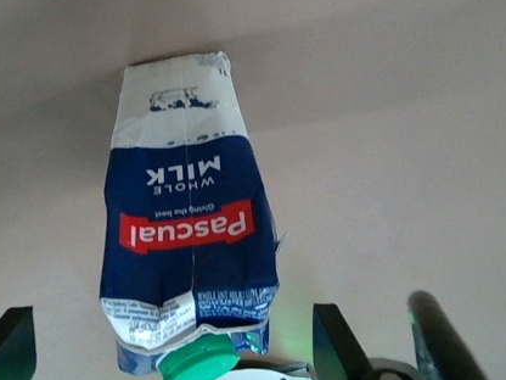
The carton at column 187, row 238 lies roughly 0.031 metres from the fingertips.
